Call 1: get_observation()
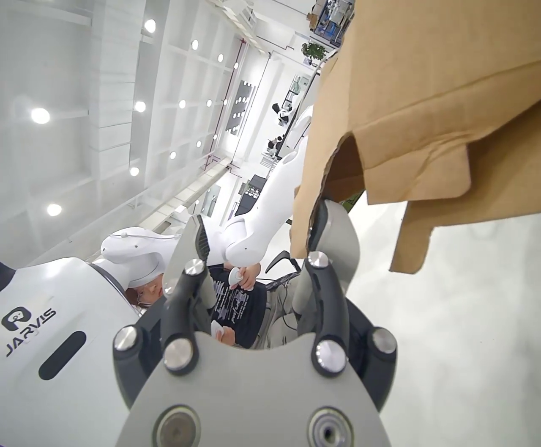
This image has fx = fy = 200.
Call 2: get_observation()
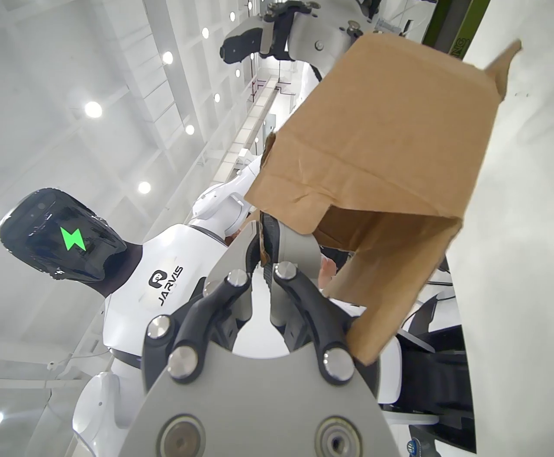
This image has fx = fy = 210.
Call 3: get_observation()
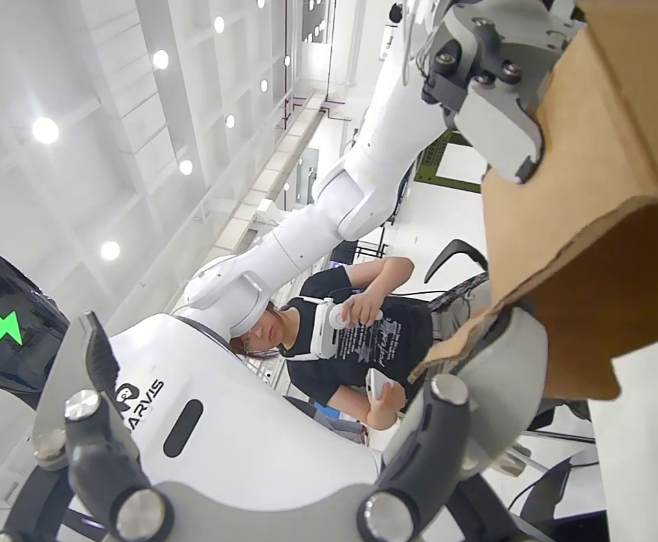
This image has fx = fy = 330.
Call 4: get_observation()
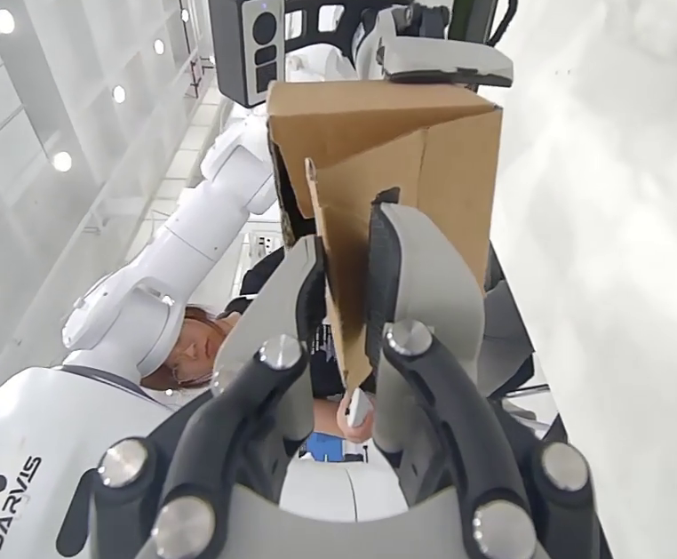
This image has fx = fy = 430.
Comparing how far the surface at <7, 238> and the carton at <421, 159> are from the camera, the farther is the surface at <7, 238>.
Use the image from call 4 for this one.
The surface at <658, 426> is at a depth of 28.6 cm.
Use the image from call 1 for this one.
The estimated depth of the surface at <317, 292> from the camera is 7.7 cm.
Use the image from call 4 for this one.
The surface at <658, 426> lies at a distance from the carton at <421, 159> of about 28.1 cm.
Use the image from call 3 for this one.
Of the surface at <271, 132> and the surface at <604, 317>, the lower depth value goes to the surface at <604, 317>.
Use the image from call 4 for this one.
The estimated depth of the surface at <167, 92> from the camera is 605.1 cm.
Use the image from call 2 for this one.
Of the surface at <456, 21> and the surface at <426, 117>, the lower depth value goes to the surface at <426, 117>.
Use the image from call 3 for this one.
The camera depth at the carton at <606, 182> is 9.9 cm.
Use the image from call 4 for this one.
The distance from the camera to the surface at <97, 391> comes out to 47.4 cm.
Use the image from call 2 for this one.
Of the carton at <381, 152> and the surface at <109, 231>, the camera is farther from the surface at <109, 231>.
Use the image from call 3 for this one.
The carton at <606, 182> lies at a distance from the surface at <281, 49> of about 769.2 cm.
